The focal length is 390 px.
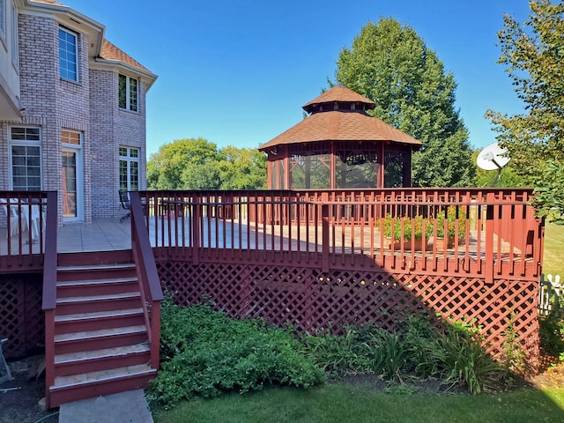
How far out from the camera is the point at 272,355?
4.13m

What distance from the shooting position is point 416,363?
4.36 meters

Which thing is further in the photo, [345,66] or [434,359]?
[345,66]

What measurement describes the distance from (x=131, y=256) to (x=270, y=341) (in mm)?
2384

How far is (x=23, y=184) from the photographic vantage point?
9.12 metres

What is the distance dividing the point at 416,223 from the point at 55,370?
4.72 m

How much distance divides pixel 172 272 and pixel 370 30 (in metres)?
25.5

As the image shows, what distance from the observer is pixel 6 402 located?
3.87 meters

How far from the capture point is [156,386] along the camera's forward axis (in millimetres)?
3883

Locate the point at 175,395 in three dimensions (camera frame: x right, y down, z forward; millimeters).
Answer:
(-1025, 1773, 3725)

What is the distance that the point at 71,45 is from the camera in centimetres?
998

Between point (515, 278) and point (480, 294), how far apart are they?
42 cm

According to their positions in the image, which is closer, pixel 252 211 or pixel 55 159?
pixel 55 159

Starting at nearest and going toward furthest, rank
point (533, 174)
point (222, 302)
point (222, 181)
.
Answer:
point (222, 302) → point (533, 174) → point (222, 181)

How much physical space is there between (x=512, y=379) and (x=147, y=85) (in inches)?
553

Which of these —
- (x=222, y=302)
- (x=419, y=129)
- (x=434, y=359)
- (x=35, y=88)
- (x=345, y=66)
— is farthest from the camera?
(x=345, y=66)

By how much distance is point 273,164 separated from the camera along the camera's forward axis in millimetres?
12930

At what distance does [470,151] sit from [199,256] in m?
21.7

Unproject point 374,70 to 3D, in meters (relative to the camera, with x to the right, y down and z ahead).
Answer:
(5.85, -8.92, 24.50)

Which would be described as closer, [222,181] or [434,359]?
[434,359]

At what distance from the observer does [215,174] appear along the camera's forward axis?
36.0 metres

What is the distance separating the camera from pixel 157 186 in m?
48.6

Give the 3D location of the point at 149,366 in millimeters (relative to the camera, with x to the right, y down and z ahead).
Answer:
(-1415, 1650, 4117)
